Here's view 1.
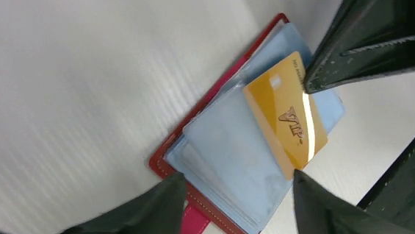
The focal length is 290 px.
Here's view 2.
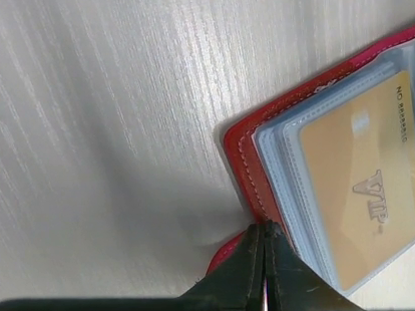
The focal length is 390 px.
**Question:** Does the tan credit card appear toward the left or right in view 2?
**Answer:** Right

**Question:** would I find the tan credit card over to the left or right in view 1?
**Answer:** Right

